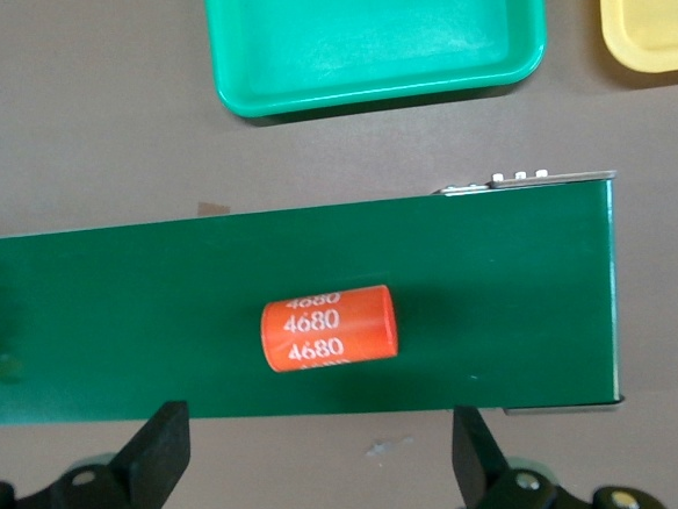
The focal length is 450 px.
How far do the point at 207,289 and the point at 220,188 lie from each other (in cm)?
10.5

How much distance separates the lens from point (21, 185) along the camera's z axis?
422 mm

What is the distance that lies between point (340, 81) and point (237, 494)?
38.4 centimetres

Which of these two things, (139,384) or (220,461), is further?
(220,461)

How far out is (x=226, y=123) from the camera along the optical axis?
385 mm

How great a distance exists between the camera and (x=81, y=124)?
40.6 cm

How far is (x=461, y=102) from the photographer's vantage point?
35.3cm

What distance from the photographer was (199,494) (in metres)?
0.43

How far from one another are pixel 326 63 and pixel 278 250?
6.44 inches

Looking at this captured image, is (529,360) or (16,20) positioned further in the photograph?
(16,20)

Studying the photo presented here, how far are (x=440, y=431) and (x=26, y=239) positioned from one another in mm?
368

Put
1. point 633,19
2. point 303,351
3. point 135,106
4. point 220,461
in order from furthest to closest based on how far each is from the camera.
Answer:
point 220,461
point 135,106
point 633,19
point 303,351

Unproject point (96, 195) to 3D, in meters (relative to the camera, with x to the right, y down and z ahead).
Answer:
(-0.219, -0.053, 0.412)

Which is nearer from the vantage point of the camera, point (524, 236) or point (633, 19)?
point (524, 236)

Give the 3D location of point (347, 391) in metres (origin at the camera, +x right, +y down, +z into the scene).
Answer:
(0.006, 0.097, 0.319)

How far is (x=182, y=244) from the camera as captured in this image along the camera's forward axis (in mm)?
327

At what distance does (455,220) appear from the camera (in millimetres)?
297

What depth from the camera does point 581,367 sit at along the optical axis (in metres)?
0.30

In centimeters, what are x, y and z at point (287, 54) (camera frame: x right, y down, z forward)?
(-4.2, -16.5, 36.9)

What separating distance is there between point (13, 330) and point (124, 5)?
0.931 ft

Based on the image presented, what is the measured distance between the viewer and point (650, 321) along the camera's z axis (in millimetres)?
350

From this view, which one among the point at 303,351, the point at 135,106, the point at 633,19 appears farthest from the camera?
the point at 135,106

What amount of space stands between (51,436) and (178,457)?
39.9 centimetres
